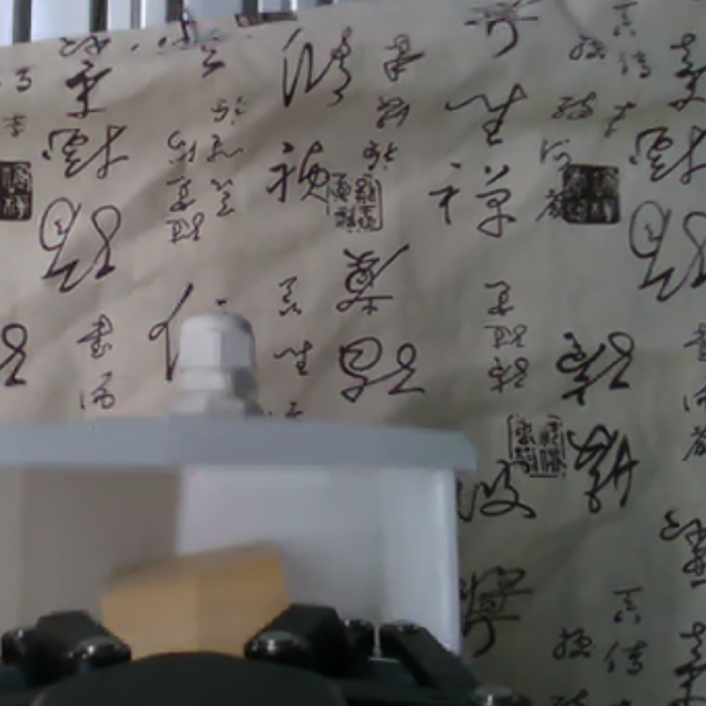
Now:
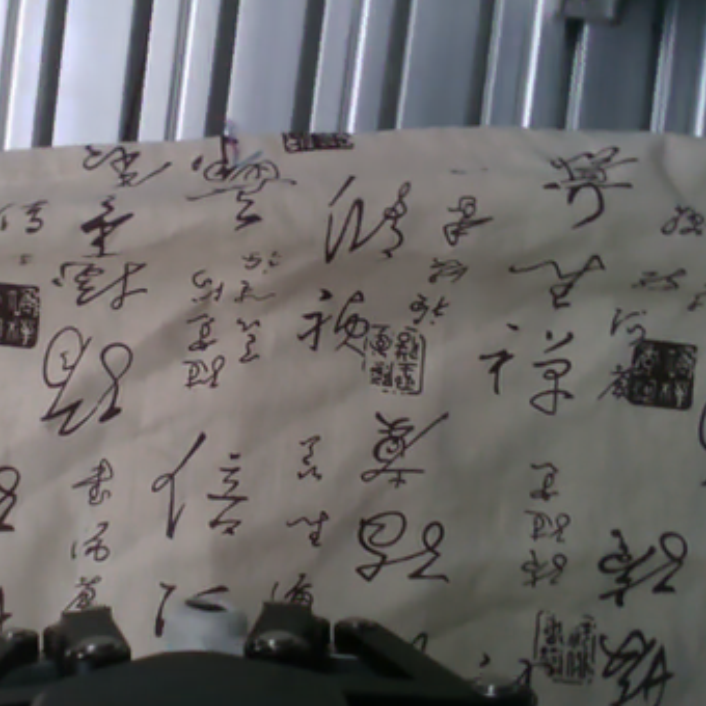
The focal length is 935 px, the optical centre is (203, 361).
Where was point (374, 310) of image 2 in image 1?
[332, 160]
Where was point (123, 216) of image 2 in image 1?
[103, 71]
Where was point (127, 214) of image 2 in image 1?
[106, 69]
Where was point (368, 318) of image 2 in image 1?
[328, 168]
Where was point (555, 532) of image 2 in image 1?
[514, 340]
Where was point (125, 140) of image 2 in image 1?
[96, 30]
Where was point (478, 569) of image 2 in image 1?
[450, 381]
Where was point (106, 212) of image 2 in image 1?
[87, 72]
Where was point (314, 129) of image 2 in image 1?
[262, 10]
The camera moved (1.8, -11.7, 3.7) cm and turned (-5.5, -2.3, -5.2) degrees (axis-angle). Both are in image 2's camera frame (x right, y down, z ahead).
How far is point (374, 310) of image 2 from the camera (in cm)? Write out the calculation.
Match in image 1: (332, 160)
Lens distortion: small
Corrected for the turn = (332, 160) rotated by (5.5, 2.3, 5.2) degrees = (397, 77)
Disparity in y = 77 - 310 = -233 px
Pixels from centre = 77 - 361 = -284 px
Depth = (focal length × move down - pixels from centre × move ahead) / disparity = (935 × (-11.7) - (-284) × 3.7) / (-233) = (-10939.5 - (-1050.8)) / (-233) = -9888.7 / (-233) = 42.4 cm
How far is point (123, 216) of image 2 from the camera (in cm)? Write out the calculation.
Match in image 1: (103, 71)
Lens distortion: small
Corrected for the turn = (103, 71) rotated by (5.5, 2.3, 5.2) degrees = (170, -36)
Disparity in y = -36 - 216 = -252 px
Pixels from centre = -36 - 361 = -397 px
Depth = (focal length × move down - pixels from centre × move ahead) / disparity = (935 × (-11.7) - (-397) × 3.7) / (-252) = (-10939.5 - (-1468.9)) / (-252) = -9470.6 / (-252) = 37.6 cm
